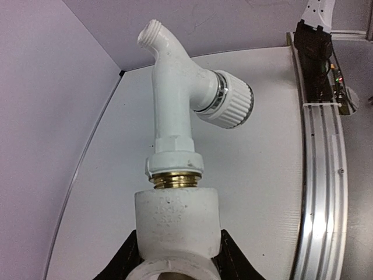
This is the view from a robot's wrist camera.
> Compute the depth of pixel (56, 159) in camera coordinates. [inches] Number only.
24.9
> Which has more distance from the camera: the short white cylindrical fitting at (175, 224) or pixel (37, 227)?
pixel (37, 227)
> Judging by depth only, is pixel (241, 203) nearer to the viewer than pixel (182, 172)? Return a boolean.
False
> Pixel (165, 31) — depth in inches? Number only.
4.3
